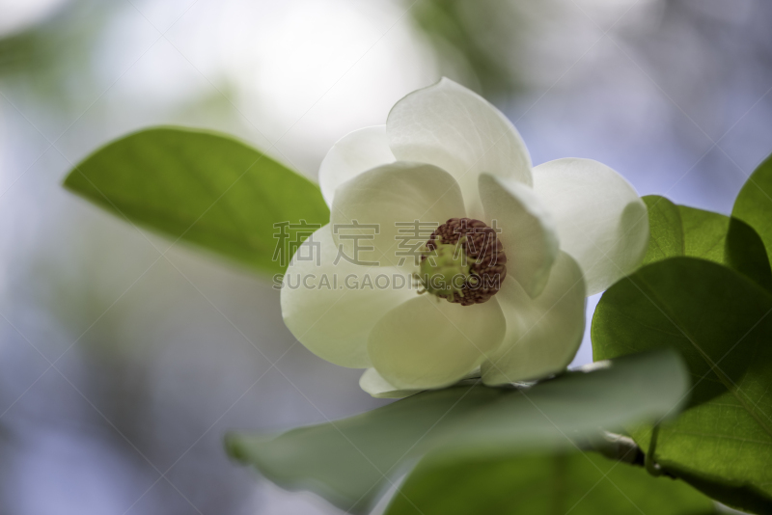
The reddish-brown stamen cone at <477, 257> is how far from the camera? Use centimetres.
Close to 16.1 centimetres.
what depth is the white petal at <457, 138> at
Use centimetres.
Maybe 15.3 centimetres.
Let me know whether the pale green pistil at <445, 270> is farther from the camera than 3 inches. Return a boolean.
True
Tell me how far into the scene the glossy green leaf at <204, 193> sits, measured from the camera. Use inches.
6.7 inches or so.
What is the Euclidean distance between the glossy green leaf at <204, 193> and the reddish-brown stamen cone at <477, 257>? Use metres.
I'd say 0.063 metres.
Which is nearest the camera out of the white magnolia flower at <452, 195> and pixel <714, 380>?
The closer one is pixel <714, 380>.
